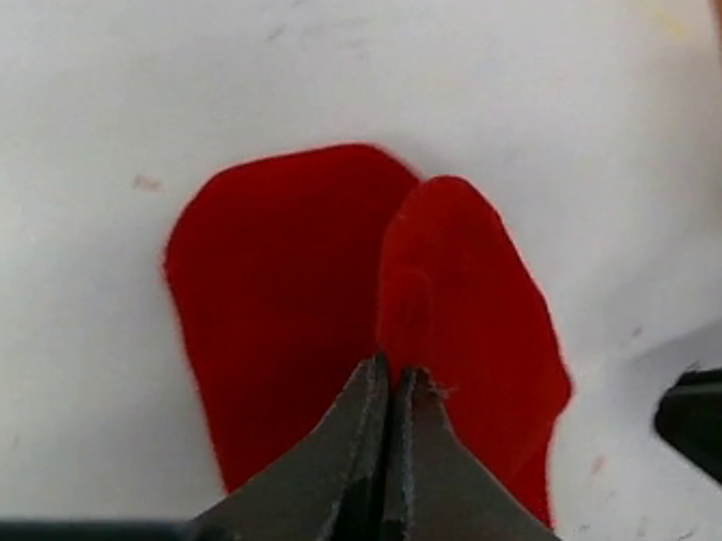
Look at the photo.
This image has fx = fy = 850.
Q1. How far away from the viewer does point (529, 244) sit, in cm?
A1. About 23.5 centimetres from the camera.

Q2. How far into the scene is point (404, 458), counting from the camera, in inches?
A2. Roughly 3.9 inches from the viewpoint.

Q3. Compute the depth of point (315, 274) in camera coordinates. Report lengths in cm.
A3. Looks like 20.1 centimetres.

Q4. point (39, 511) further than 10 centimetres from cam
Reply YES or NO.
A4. YES

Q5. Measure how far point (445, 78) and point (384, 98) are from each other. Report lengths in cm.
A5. I'd say 1.9 centimetres.

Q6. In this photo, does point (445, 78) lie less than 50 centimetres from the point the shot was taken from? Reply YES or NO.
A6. YES

